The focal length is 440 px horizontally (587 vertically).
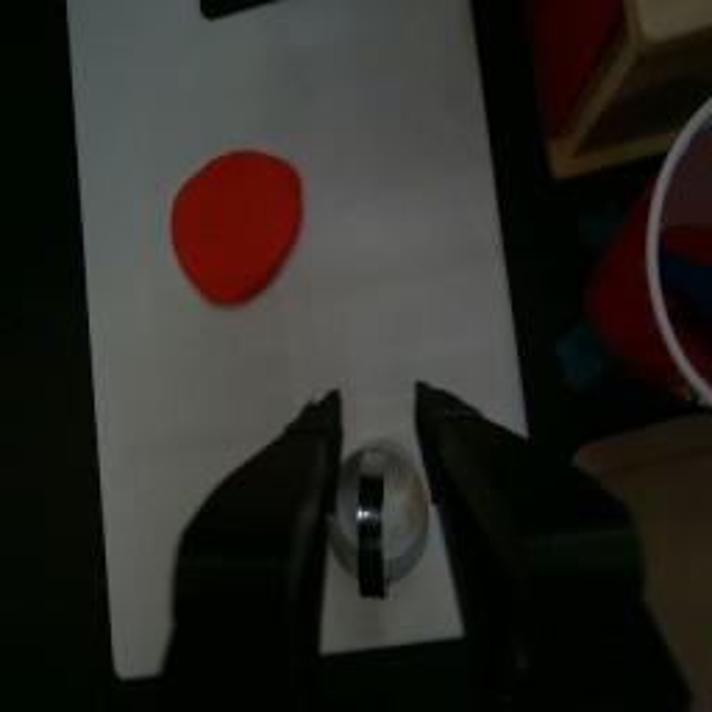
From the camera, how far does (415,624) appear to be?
26.8 cm

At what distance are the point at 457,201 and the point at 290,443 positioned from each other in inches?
8.34

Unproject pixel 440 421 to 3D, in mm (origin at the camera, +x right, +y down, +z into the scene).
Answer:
(23, 12, 112)

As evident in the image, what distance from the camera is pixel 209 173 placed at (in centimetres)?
29.5

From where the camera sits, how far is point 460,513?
0.114 meters

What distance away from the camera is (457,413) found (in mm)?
116

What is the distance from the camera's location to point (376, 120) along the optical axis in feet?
0.937

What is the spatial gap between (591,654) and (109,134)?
1.176 ft

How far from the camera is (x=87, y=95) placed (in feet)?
1.031

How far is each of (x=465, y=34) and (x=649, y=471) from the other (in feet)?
0.780

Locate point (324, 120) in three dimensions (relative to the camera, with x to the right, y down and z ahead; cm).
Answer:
(-2.0, -11.8, 29.0)

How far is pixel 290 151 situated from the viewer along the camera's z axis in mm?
292

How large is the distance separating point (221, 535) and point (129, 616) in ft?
0.891

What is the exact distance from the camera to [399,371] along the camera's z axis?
276 mm

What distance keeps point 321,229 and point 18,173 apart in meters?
0.235

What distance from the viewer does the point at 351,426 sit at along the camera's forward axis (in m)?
0.275

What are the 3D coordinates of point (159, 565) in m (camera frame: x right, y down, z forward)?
(-0.128, 0.104, 0.287)

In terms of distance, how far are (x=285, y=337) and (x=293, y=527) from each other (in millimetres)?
215
